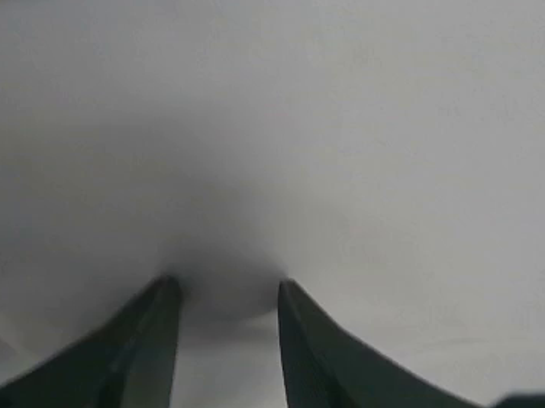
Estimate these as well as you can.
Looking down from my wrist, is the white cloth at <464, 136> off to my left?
no
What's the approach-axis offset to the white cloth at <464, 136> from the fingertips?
Around 25 mm forward.
